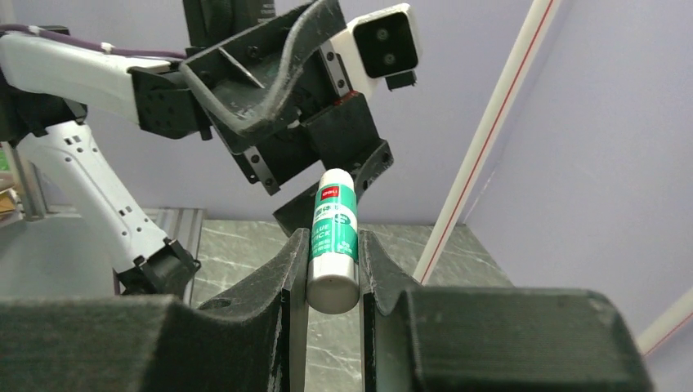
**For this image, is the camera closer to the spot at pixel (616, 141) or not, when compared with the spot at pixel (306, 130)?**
No

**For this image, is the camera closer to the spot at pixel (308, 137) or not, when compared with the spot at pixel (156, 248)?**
Yes

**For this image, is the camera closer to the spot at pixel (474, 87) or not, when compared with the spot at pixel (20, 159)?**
No

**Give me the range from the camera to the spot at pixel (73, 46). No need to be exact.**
14 inches

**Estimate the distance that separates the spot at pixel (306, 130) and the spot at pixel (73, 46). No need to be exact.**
11 inches

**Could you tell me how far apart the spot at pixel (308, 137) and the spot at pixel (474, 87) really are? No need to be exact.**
26 inches

